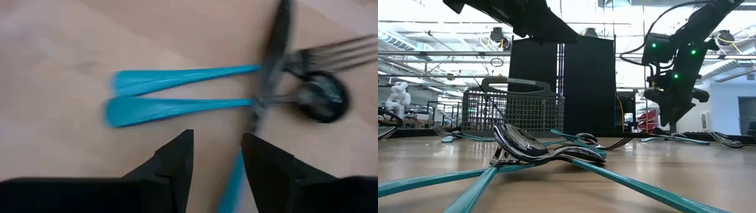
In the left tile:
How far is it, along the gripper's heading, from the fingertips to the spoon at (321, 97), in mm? 51 mm.
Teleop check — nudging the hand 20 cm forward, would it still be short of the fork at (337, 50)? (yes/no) No.
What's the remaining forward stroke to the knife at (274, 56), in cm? 6.3 cm.
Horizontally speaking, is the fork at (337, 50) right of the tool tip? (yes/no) Yes.
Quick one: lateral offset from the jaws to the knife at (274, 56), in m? Right: 0.046 m.
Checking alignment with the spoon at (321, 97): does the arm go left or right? Right.
